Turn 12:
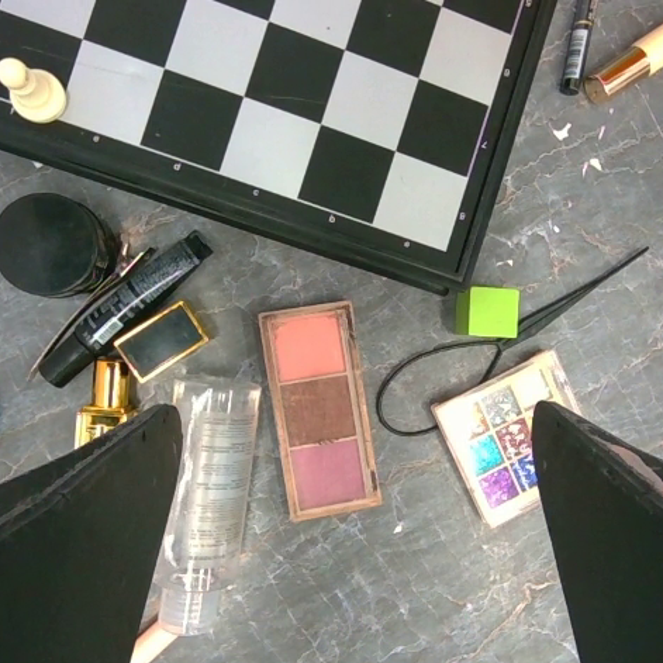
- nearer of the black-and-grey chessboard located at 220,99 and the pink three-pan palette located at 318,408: black-and-grey chessboard
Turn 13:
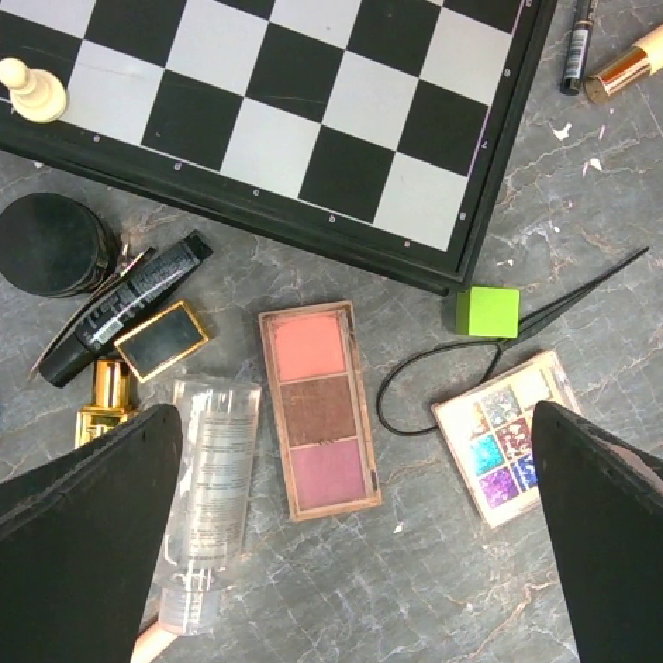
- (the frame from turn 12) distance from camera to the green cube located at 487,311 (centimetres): 29.7
